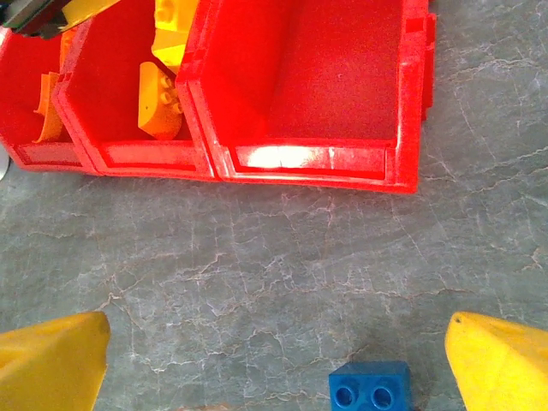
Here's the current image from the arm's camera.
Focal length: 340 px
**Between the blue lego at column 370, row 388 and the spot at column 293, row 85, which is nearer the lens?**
blue lego at column 370, row 388

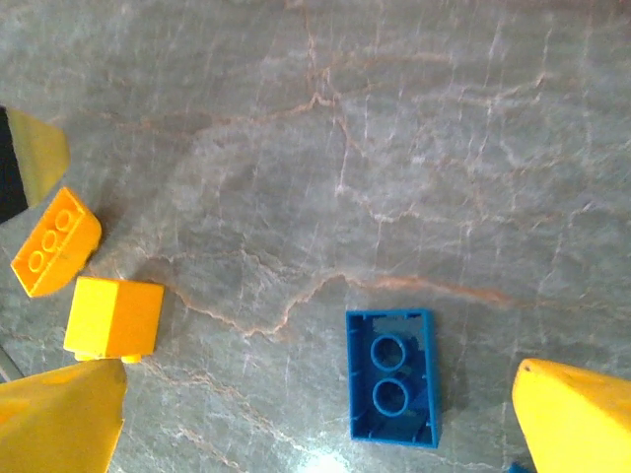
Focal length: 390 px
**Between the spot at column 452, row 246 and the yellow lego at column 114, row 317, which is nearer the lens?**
spot at column 452, row 246

